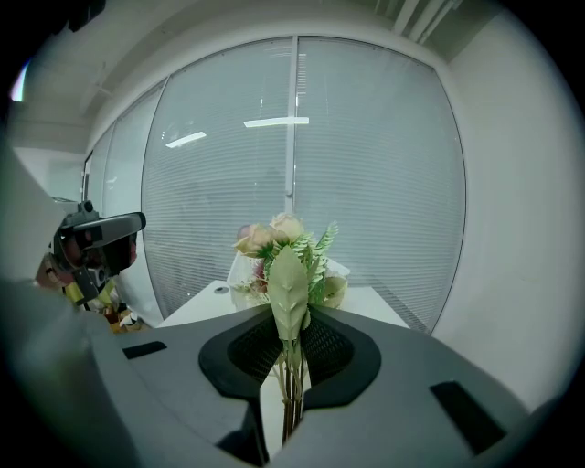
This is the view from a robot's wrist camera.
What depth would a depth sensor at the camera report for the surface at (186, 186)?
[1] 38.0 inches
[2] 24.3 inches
[2] 24.3 inches
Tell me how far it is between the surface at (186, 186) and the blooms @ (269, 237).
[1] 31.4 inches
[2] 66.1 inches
[1] 31.4 inches
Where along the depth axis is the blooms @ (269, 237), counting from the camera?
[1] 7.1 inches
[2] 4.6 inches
[2] 4.6 inches
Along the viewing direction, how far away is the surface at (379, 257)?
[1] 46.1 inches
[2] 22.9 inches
[2] 22.9 inches
